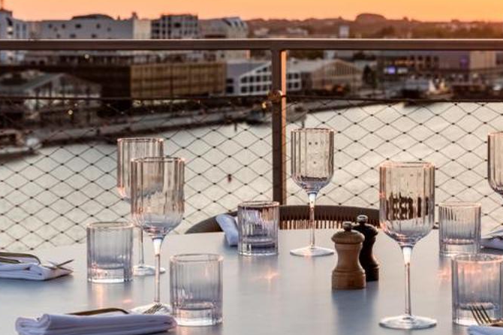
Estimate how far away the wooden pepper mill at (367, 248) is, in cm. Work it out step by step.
Edge pixels: (366, 214), (371, 282)
True size ≈ 12.1 cm
Apparent size = √((371 − 366)² + (282 − 214)²) = 68 px
Focal length ≈ 1360 px
Distance from the camera = focal length × true size / apparent size = 1360 × 12.1 / 68 = 242.0 cm
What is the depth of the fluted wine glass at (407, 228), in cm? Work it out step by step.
Edge pixels: (407, 161), (407, 330)
True size ≈ 28.2 cm
Apparent size = 330 − 161 = 169 px
Distance from the camera = focal length × true size / apparent size = 1360 × 28.2 / 169 = 226.9 cm
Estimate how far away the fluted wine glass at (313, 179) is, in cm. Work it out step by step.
Edge pixels: (311, 127), (311, 257)
True size ≈ 25.8 cm
Apparent size = 257 − 127 = 130 px
Distance from the camera = focal length × true size / apparent size = 1360 × 25.8 / 130 = 269.9 cm
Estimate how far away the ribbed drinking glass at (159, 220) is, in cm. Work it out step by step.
Edge pixels: (157, 156), (157, 304)
True size ≈ 26.3 cm
Apparent size = 304 − 156 = 148 px
Distance from the camera = focal length × true size / apparent size = 1360 × 26.3 / 148 = 241.7 cm
